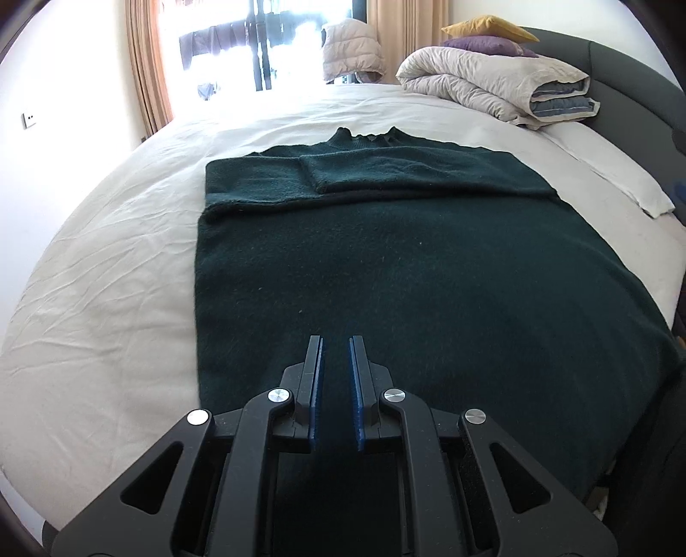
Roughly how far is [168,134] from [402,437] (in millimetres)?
848

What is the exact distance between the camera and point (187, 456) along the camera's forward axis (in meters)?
0.045

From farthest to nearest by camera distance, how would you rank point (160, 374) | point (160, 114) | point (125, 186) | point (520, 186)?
point (160, 114) → point (125, 186) → point (520, 186) → point (160, 374)

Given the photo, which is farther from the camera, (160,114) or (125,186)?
(160,114)

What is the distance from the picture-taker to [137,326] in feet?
0.536

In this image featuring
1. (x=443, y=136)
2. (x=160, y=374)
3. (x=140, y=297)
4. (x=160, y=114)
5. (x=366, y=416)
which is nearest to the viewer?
(x=366, y=416)

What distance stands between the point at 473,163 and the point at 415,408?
364mm

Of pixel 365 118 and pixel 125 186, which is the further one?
pixel 365 118

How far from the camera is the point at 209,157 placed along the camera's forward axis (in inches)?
14.82

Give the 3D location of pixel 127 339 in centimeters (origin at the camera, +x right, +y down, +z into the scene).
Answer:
(-16.0, 4.8, 15.5)

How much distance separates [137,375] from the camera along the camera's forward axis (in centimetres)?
13.8

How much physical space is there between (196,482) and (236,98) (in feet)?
4.655

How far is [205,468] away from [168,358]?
0.130m

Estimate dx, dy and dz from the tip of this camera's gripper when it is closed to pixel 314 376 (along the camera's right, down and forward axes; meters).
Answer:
(-0.007, 0.001, -0.040)

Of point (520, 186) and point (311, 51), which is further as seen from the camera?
point (311, 51)

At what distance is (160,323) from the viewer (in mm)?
166

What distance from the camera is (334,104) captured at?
0.699 m

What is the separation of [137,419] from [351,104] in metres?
0.875

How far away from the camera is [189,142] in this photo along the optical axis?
18.40 inches

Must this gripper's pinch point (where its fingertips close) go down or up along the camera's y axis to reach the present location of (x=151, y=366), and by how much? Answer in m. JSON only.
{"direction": "down", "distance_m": 0.026}

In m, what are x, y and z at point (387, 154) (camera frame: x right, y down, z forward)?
(0.070, -0.167, 0.327)

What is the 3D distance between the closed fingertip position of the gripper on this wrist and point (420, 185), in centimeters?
20.5

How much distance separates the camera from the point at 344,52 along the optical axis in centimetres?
164.5

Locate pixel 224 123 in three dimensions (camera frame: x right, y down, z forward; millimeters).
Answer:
(-294, -407, 570)

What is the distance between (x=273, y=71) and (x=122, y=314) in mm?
2811

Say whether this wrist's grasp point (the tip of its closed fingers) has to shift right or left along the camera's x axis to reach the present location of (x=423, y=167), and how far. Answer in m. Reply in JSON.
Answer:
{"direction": "right", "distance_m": 0.106}

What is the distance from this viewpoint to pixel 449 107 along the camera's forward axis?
0.789 m
